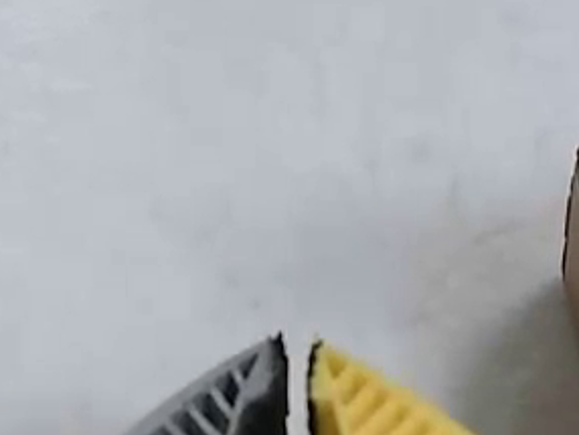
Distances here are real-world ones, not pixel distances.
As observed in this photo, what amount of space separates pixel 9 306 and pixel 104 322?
0.030 metres

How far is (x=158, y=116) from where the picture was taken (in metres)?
0.288

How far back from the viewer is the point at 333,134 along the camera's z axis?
0.268 metres

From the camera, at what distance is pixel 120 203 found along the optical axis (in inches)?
10.69

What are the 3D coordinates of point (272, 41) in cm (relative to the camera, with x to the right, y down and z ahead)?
(-0.5, -5.7, 29.5)

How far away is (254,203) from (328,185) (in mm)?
22

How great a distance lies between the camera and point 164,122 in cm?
28.6

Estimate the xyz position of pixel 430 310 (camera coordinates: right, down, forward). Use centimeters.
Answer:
(3.6, 2.4, 22.8)

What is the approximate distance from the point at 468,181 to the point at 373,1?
0.260 feet

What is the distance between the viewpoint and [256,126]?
0.905 feet

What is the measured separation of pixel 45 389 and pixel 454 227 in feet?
0.377

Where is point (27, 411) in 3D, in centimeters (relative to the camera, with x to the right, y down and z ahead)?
(-6.7, 5.0, 23.9)

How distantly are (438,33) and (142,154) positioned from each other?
9.8cm

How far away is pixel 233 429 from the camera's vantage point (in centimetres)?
11.3

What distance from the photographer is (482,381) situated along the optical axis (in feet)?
0.705

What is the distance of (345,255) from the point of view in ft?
0.801

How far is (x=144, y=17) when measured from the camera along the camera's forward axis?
31.6 cm

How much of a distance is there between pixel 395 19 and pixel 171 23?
0.077 m
